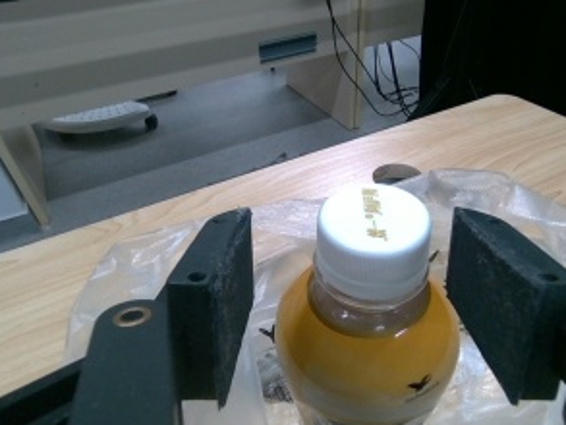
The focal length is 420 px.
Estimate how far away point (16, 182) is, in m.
1.21
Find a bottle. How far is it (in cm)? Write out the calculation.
Location: (367, 344)
Endpoints: (277, 315), (454, 315)
Size in pixels = 454 - 277 = 177 px
Real size ≈ 4.7 cm
Distance = focal length × real size / size in pixels = 420 × 4.7 / 177 = 11.2 cm
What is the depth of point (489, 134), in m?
0.47
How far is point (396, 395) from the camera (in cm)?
11.4
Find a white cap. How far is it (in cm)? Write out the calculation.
Location: (373, 217)
Endpoints: (369, 298), (377, 184)
Size in pixels = √((377 - 369)² + (298 - 184)²) = 114 px
Real size ≈ 3.1 cm
Distance = focal length × real size / size in pixels = 420 × 3.1 / 114 = 11.4 cm
